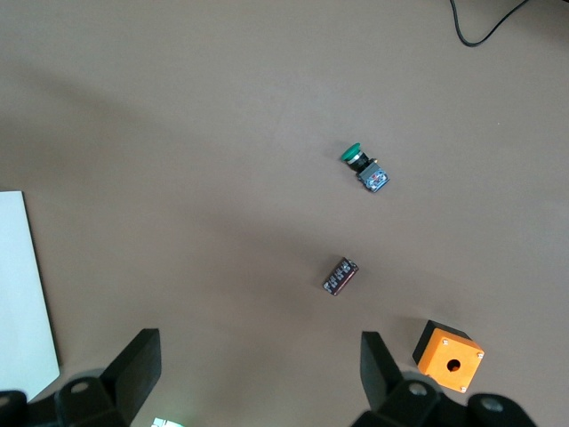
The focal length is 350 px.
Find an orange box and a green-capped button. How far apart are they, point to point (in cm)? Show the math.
Orange box: pixel (449, 358), depth ~ 54.3 cm
Green-capped button: pixel (364, 167), depth ~ 55.7 cm
Difference across the image ~ 33.2 cm
Depth difference = 55.7 - 54.3 = 1.4 cm
Total distance = sqrt(difference across the image**2 + depth difference**2) = sqrt(33.2**2 + 1.4**2) = 33.2 cm
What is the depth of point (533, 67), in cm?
53.6
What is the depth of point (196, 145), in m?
0.582
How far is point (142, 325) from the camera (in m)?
0.633
